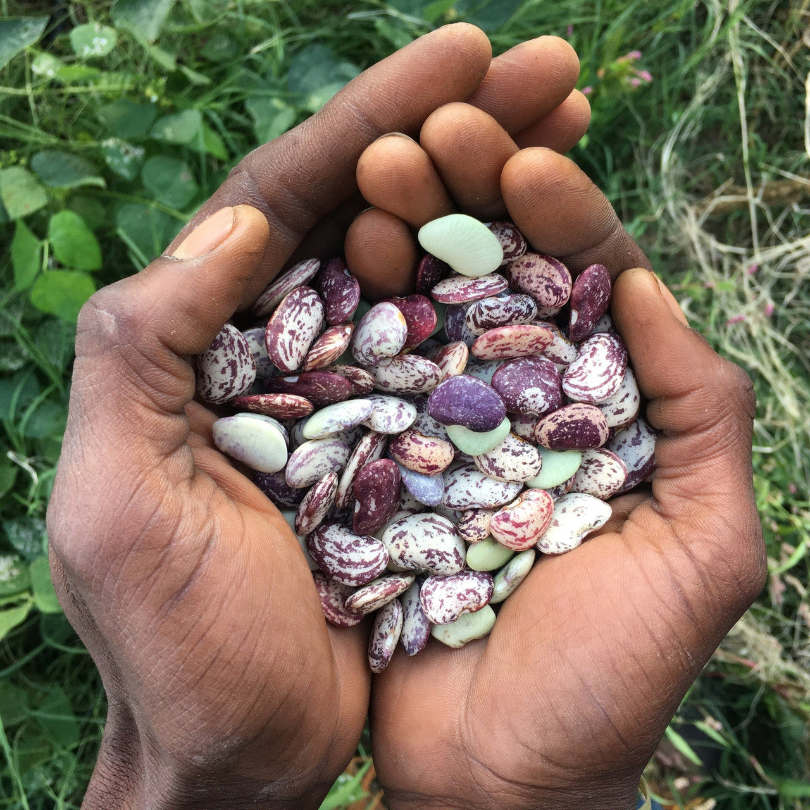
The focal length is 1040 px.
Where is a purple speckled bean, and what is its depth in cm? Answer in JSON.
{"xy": [424, 543], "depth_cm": 22.3}
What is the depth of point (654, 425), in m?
0.23
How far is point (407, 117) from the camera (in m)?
0.22
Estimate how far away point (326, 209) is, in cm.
22.9
